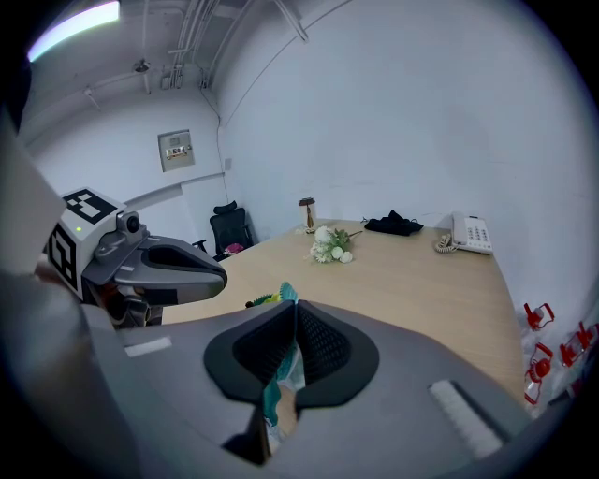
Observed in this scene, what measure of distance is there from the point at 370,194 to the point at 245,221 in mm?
1881

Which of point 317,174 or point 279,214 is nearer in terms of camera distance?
point 317,174

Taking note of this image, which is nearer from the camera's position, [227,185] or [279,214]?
[279,214]

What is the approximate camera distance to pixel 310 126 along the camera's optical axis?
0.78 meters

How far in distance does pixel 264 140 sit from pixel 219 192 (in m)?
1.33

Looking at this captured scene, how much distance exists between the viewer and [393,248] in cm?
45.9

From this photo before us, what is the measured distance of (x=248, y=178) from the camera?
1.60 metres

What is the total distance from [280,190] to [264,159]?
371mm

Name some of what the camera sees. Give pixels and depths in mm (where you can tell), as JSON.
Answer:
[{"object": "black cloth", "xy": [396, 223], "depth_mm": 571}, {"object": "phone", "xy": [468, 233]}]

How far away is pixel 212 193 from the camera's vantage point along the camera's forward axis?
78.53 inches

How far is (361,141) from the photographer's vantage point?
0.61 m

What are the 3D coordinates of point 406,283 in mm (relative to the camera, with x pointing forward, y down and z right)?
(298, 120, 272)

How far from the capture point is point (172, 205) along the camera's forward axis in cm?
167.3

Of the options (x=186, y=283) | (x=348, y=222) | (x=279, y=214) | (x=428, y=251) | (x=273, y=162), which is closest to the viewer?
(x=186, y=283)

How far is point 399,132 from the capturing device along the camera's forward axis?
465 mm

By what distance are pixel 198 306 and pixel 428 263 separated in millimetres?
720

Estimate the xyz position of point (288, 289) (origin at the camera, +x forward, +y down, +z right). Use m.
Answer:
(0.138, 0.054, -0.010)

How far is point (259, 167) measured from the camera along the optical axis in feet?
4.44
